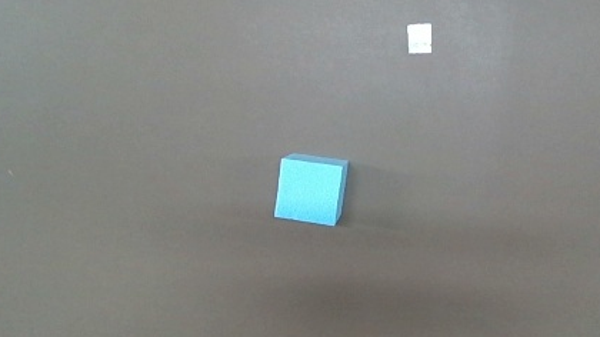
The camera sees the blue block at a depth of 21.1 inches.
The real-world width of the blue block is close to 2.5 inches.
